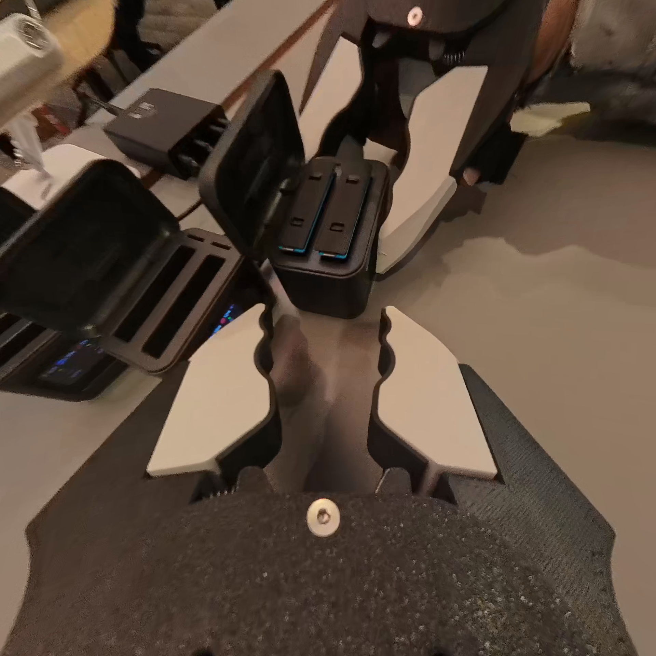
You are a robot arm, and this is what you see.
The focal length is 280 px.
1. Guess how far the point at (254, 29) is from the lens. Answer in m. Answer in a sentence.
Relative to the camera, the point at (254, 29) sits at a depth of 0.350 metres.
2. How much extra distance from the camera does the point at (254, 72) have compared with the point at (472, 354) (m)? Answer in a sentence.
From the camera, the point at (254, 72) is more distant than the point at (472, 354) by 0.159 metres.
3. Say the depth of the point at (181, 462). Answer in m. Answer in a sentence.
The distance from the camera to the point at (181, 462) is 0.061 metres.
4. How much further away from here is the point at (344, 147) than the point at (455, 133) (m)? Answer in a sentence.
Depth-wise, the point at (344, 147) exceeds the point at (455, 133) by 0.046 metres.
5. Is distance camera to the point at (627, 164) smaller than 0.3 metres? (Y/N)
Y
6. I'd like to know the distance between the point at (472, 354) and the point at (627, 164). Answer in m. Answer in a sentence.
Measured in 3D, the distance from the point at (472, 354) to the point at (627, 164) is 0.168 metres.
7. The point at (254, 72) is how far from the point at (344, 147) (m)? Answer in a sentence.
The actual distance between the point at (344, 147) and the point at (254, 72) is close to 0.242 metres.
